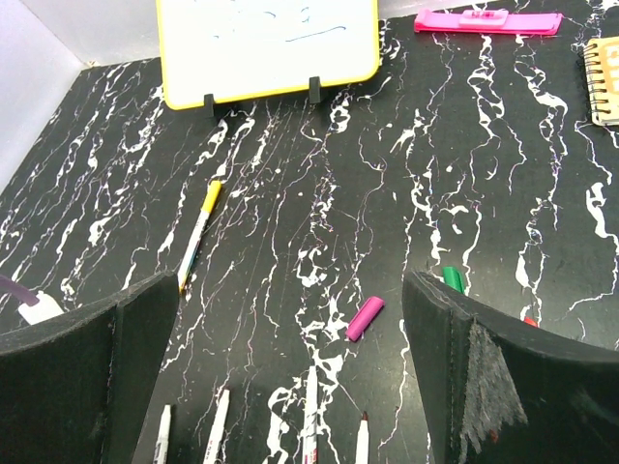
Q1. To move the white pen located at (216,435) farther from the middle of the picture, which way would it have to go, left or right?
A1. left

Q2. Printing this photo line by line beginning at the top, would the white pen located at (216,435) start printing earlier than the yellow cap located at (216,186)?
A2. no

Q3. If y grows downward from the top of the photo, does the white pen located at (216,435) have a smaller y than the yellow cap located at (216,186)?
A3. no

